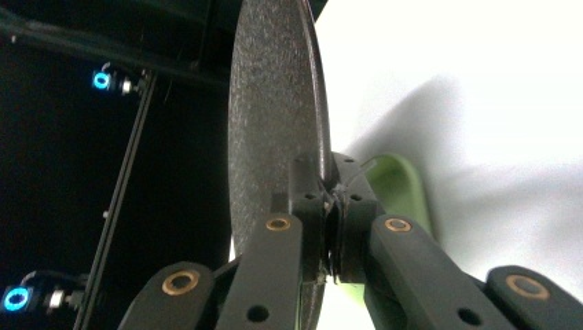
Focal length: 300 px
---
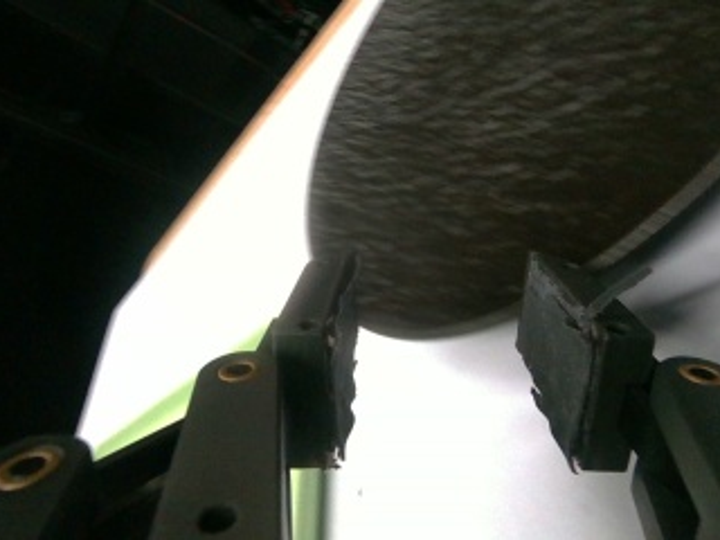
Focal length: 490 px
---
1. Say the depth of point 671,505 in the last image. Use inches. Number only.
2.4
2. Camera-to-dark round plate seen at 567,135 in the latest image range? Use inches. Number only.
5.4
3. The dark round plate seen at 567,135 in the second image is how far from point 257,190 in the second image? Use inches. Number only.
11.4
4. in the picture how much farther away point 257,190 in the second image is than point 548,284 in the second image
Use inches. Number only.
11.8
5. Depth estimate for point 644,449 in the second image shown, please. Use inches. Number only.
2.6
